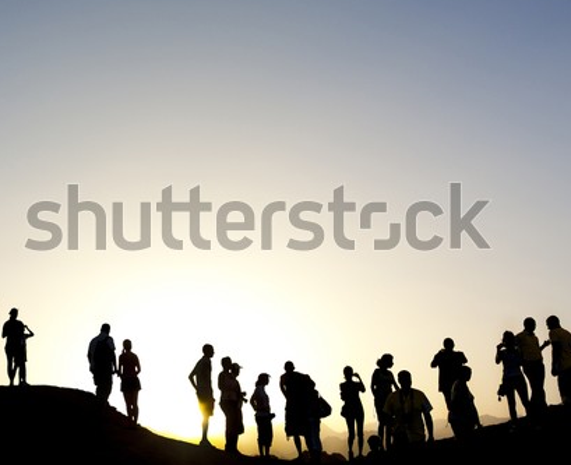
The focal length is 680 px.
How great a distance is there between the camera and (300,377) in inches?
683

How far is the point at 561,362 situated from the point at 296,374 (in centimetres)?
635

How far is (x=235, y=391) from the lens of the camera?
60.0 ft

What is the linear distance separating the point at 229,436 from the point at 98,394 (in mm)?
3764

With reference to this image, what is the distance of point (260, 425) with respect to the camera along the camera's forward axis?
18.4 m

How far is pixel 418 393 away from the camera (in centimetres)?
1502

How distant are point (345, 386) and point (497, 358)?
395cm

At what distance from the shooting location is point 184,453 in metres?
16.9

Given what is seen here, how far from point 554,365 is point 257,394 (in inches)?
294

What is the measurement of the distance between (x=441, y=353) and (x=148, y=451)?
24.0 feet

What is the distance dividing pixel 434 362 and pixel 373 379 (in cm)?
224

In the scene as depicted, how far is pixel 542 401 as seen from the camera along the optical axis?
16.2 m

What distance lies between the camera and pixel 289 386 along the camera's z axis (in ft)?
56.9

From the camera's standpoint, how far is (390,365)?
17.5 meters

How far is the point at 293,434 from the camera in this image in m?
17.5

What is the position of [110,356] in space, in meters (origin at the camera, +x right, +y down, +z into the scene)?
(-4.65, 3.33, 17.93)

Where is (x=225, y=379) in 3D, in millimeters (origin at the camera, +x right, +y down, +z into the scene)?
(-1620, 3961, 18234)

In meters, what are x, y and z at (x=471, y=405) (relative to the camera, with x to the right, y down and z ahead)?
(4.10, 3.84, 15.21)
